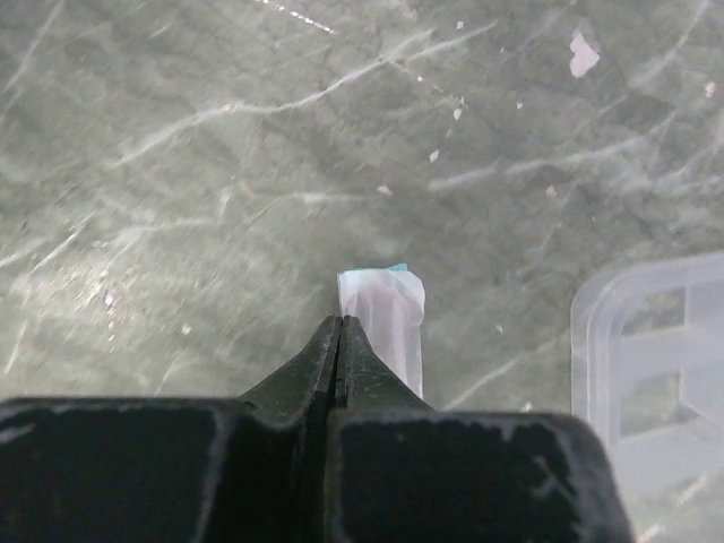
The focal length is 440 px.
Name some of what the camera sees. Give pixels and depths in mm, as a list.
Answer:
- small white sachet (387, 318): 162 mm

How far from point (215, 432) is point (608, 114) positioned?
0.174m

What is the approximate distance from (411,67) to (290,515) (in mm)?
134

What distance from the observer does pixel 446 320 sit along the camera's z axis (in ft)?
0.548

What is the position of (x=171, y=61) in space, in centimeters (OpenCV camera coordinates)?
(-5.8, -6.5, 13.3)

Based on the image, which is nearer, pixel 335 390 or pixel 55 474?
pixel 55 474

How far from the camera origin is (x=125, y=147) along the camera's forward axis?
137 millimetres

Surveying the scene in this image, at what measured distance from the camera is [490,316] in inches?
6.66

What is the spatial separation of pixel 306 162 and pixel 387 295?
0.178 ft

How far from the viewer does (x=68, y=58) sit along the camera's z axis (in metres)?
0.129

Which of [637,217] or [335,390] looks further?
[637,217]

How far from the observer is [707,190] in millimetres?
171

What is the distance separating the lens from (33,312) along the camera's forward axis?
0.144 m

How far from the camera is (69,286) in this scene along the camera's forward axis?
144 millimetres

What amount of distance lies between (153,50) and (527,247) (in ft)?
0.463

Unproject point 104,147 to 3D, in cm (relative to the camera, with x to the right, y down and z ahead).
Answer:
(-7.9, -3.9, 13.6)

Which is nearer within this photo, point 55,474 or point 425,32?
point 55,474

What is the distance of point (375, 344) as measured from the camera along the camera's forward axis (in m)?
0.163
